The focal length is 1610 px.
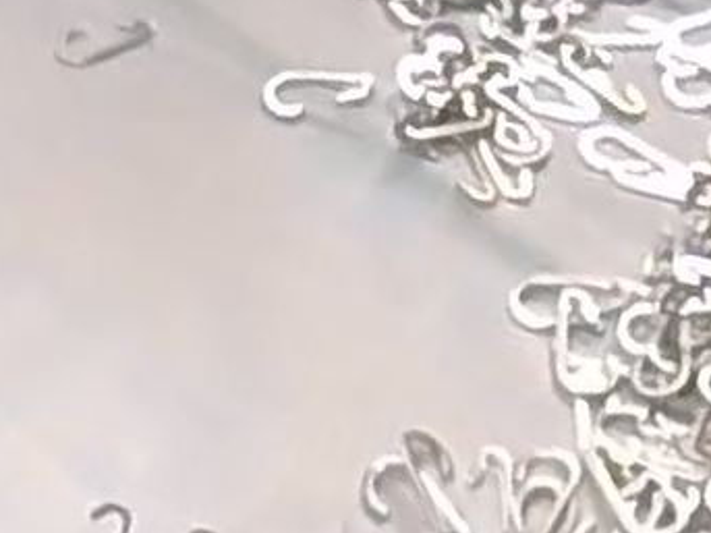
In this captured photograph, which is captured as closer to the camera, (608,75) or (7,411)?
(7,411)

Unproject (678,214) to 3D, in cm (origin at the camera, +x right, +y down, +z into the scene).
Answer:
(10.1, -1.7, 52.6)

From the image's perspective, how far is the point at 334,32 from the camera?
1.889 ft

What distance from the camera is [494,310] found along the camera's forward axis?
505mm

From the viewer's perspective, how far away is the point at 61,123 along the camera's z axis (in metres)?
0.566

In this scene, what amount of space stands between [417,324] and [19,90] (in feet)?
0.581

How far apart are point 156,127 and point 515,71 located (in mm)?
126

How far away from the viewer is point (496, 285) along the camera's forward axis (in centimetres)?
51.1

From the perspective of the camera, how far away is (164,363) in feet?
1.633

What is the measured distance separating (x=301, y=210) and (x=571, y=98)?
0.103 meters

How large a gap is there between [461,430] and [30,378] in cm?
13.2

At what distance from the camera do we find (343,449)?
47.7cm

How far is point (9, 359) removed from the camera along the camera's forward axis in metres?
0.497

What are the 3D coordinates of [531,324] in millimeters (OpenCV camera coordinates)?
(53, 17, 502)

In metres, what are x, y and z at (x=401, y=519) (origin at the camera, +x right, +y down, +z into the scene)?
(0.012, 0.071, 0.461)

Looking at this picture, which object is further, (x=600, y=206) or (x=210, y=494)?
(x=600, y=206)

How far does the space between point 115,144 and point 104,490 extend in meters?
0.143

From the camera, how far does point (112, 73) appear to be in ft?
1.880

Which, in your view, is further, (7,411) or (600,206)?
(600,206)

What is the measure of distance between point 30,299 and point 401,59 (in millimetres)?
155

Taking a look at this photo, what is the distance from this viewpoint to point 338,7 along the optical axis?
587mm
